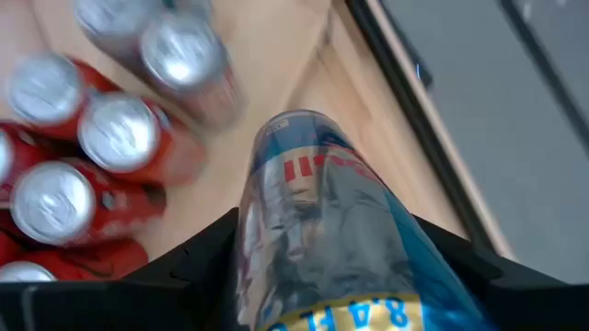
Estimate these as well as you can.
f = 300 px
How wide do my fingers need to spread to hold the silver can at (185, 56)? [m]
0.059
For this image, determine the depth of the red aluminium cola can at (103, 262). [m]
0.248
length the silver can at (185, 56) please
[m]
0.113
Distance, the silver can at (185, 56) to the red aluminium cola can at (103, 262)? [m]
0.183
